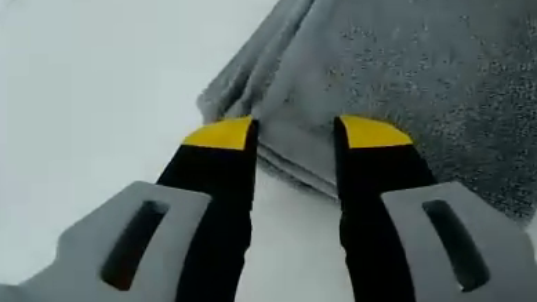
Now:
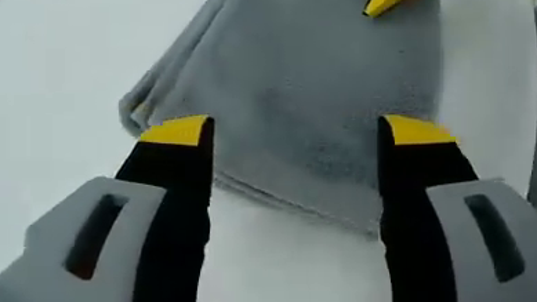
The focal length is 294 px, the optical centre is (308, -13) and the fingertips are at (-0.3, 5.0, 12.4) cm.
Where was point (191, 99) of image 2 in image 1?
[296, 91]
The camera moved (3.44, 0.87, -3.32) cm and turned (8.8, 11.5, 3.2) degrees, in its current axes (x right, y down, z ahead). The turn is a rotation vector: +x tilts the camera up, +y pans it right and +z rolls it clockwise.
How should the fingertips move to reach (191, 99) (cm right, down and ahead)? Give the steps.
Match in image 1: (296, 91)
Lens distortion: too large to triangulate
Depth by eye ≈ 15.1 cm
Right of the camera ≈ -6.8 cm
Down from the camera ≈ 6.5 cm
Offset = (right, down, depth) − fingertips = (-6.8, 6.5, 15.1) − (-0.3, 5.0, 12.4) = (-6.5, 1.5, 2.7) cm
Between the fingers? no
